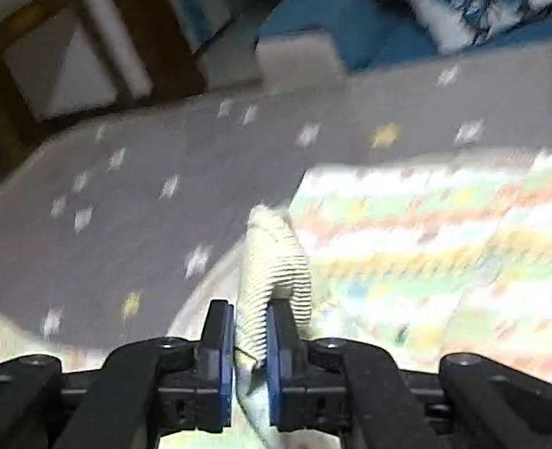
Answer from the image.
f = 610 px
Tell me the distance from the viewpoint to the point at [526, 263]. Give it in cm. Roughly is fine.
32 cm
What's the spatial distance between the point at [317, 179] and the point at [367, 334]? Give it in cm. Roughly is fine.
17 cm
Which is more close to camera, the point at [367, 334] or the point at [16, 399]?
the point at [16, 399]
How far away from the viewer does the point at [125, 30] sit? Give it in cm. Roughly is fine.
246 cm
Is the point at [356, 238] at less than 30 cm from the camera? True or false?
false
